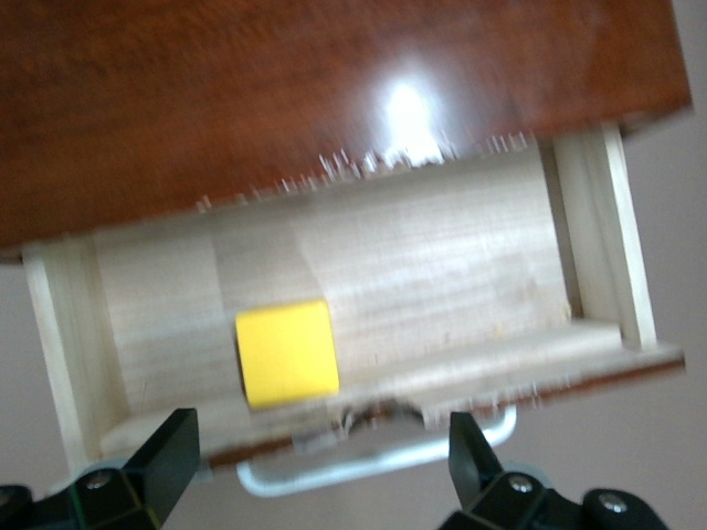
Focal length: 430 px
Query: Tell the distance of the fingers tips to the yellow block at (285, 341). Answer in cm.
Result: 7.2
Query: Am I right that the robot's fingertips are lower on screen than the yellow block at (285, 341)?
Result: yes
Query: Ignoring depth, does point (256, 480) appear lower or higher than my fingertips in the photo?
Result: lower
